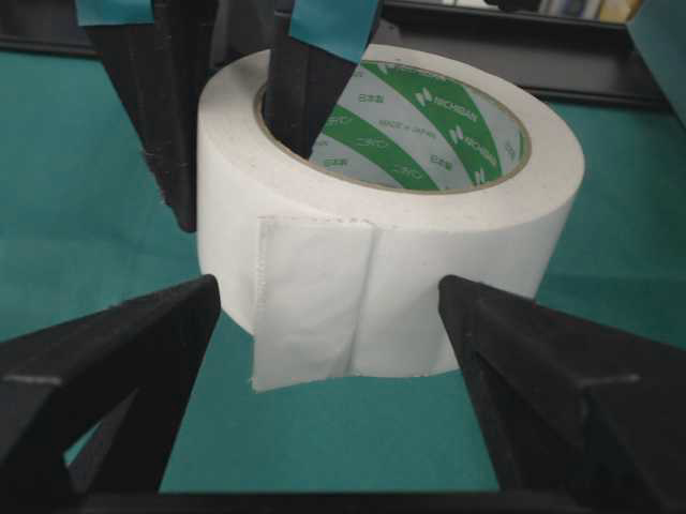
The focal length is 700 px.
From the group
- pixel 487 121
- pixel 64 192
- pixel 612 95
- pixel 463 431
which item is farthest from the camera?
pixel 612 95

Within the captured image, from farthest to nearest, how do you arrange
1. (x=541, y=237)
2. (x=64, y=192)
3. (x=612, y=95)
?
(x=612, y=95) > (x=64, y=192) > (x=541, y=237)

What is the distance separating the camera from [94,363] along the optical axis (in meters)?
0.092

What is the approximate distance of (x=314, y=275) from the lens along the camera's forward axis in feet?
0.509

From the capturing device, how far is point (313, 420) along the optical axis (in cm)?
37.2

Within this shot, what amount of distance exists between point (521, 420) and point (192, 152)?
12.5 centimetres

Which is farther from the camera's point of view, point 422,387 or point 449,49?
point 449,49

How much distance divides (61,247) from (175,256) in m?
0.072

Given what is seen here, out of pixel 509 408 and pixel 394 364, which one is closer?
pixel 509 408

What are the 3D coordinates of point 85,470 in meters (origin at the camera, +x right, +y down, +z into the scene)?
(-0.039, 0.031, 0.107)

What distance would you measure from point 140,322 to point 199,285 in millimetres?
36

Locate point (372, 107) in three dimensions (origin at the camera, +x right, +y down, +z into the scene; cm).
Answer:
(1.2, -5.7, 24.8)

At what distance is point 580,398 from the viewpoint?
82 millimetres

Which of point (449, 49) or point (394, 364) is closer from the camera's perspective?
point (394, 364)

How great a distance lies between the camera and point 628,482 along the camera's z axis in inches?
2.75

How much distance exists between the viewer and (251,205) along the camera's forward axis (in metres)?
0.161

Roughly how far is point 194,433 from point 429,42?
522mm

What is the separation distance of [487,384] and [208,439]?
0.253 m

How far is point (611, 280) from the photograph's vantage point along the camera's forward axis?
1.592ft

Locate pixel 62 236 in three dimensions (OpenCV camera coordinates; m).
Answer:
(-0.180, -0.020, 0.453)

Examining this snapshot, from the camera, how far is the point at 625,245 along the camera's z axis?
1.694 feet

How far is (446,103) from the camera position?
236 millimetres
